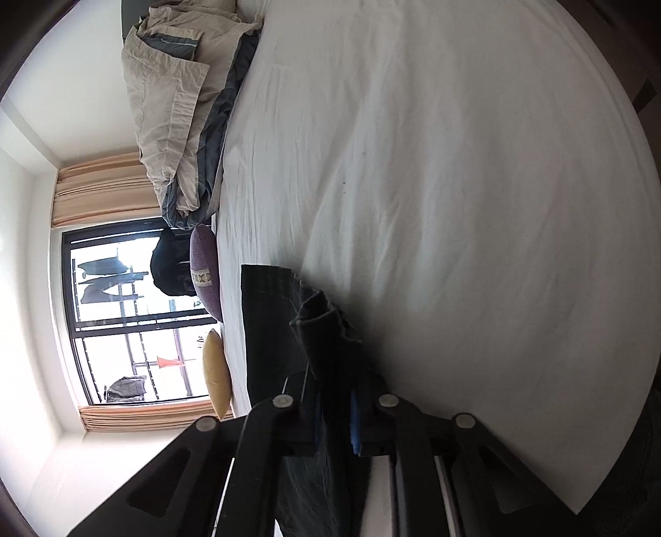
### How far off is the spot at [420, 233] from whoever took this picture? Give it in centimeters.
The spot at [420, 233] sits about 8.7 cm away.

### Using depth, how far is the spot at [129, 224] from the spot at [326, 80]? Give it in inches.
Straight line: 118.7 in.

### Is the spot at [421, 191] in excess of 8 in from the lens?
no

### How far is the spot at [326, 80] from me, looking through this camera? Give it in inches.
Roughly 5.0 in.

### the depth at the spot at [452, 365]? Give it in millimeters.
The depth is 78 mm.

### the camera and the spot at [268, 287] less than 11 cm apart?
no

